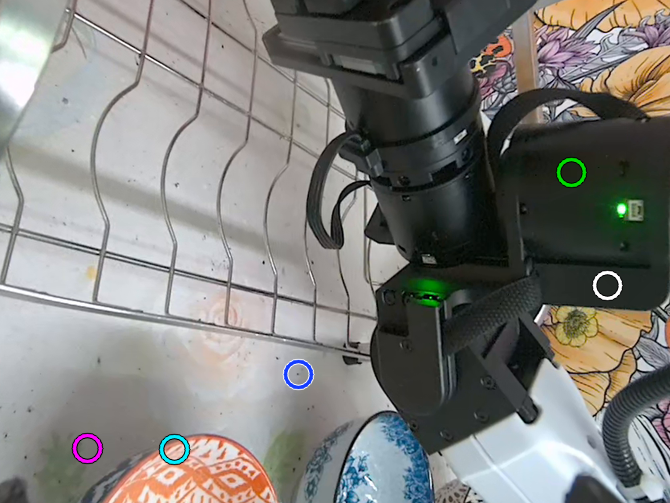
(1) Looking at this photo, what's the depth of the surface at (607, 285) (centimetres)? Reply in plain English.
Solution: I'd say 22.3cm.
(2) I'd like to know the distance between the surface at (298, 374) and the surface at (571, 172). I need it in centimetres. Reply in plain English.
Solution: Just about 22.2cm.
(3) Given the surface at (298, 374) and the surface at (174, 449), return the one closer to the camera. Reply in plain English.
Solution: Looks like the surface at (174, 449).
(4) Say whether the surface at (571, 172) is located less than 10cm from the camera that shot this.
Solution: No.
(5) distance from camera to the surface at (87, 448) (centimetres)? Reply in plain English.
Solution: Looks like 24.7cm.
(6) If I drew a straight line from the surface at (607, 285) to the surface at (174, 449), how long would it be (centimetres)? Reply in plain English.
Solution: roughly 18.5cm
